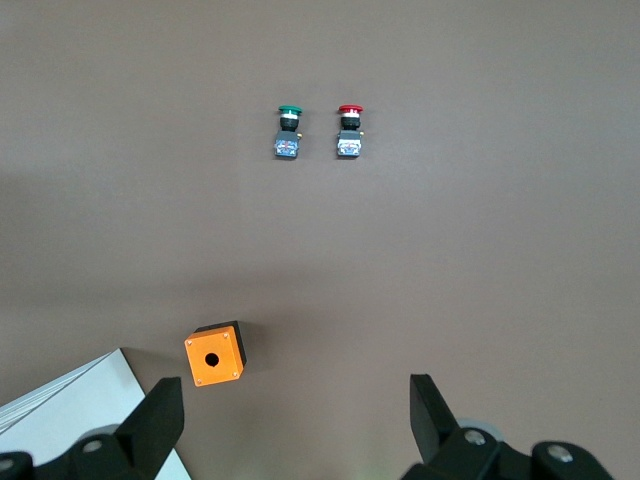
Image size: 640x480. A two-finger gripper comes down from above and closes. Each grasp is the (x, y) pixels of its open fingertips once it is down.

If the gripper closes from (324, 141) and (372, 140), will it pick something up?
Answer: Yes

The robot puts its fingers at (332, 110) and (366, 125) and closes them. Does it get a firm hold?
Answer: Yes

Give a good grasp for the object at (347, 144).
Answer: [[333, 131], [366, 133]]

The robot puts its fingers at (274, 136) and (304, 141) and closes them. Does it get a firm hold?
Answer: Yes

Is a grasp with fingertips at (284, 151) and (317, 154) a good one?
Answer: No

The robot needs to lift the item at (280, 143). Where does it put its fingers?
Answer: [[273, 130], [306, 135]]

